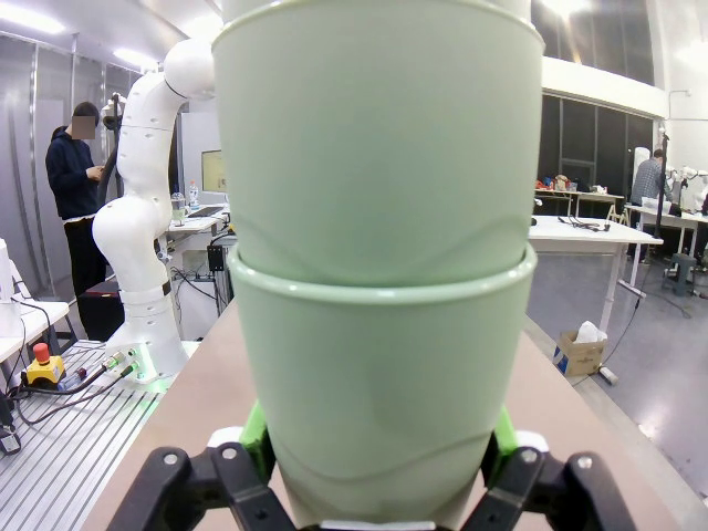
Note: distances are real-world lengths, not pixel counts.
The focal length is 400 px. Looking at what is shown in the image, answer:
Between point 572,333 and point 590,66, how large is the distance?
4.41 meters

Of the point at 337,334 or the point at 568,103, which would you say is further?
the point at 568,103

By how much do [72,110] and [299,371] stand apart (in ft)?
15.08

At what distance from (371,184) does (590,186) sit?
6333mm

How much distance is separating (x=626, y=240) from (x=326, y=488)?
6.660ft

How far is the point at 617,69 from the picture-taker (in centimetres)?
418.8

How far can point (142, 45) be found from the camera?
3487 millimetres

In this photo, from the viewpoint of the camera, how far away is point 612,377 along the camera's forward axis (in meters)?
2.00

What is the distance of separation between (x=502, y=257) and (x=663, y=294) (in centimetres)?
467.3

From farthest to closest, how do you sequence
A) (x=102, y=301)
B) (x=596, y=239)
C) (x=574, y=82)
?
(x=574, y=82) → (x=102, y=301) → (x=596, y=239)

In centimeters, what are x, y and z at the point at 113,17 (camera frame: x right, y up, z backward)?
(-223.4, 248.2, -260.0)

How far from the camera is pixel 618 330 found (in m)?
2.69

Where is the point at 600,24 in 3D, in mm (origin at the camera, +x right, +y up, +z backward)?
(3479, 3657, -3959)

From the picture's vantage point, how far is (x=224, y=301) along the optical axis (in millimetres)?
2437

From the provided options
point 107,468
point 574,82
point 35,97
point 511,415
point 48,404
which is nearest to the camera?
point 511,415

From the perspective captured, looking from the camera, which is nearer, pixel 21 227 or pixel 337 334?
pixel 337 334

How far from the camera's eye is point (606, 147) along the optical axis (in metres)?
4.83

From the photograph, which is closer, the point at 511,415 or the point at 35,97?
the point at 511,415

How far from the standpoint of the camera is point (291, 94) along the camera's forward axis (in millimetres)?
61

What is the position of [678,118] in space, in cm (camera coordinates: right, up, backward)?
(470.1, 238.8, -398.5)

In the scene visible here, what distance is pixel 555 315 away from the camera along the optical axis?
3.02 metres

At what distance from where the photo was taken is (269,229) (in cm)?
7.7

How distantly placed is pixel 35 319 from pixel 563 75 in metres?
5.96
